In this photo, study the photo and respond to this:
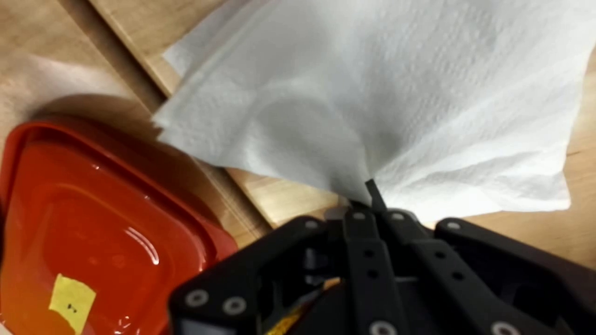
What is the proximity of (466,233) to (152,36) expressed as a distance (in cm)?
13.4

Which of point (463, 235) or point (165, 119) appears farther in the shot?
point (165, 119)

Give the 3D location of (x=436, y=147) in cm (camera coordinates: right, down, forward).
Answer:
(5.7, -0.8, 14.0)

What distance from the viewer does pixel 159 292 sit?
0.578 ft

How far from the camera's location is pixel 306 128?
0.465 feet

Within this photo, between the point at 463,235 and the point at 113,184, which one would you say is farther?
the point at 113,184

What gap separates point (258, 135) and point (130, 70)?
59mm

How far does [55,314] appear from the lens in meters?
0.218

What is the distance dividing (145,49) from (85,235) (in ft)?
0.327

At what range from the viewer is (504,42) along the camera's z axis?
0.122 metres

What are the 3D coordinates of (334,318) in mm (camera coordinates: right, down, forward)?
(9, 37, 82)

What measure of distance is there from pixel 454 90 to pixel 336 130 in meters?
0.047

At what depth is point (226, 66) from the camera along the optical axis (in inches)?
5.19

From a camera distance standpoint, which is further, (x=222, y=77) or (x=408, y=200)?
(x=408, y=200)

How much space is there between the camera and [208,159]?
153 mm

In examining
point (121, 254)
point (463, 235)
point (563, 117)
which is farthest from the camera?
point (121, 254)

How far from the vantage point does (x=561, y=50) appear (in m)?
0.123

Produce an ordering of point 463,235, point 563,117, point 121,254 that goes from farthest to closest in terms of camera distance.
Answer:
1. point 121,254
2. point 563,117
3. point 463,235

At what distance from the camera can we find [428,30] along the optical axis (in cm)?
12.3

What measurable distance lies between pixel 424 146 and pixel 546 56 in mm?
52

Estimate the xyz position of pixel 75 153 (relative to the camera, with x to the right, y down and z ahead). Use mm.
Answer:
(-95, -6, 145)

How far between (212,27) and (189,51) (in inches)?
0.55

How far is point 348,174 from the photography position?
145mm
